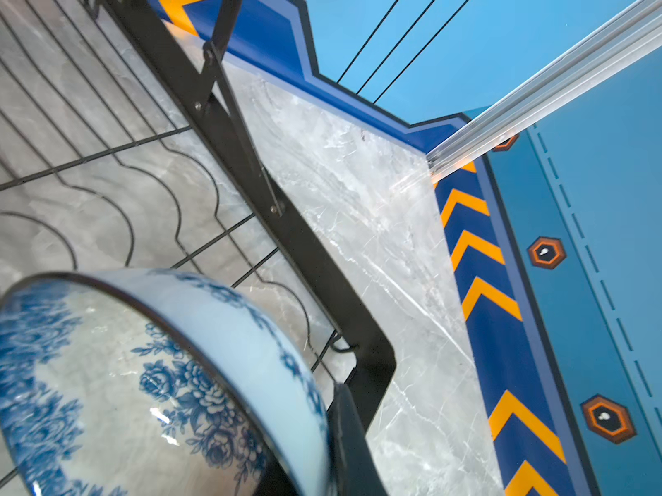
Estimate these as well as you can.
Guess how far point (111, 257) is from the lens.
19.2 cm
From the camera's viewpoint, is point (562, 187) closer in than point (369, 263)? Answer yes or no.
No
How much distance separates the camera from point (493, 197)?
48.9 cm
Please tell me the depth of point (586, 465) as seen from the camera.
36.1 cm
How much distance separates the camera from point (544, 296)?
41.6 cm
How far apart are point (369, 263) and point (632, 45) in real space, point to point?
41.8 cm
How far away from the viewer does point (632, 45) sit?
35.9 cm
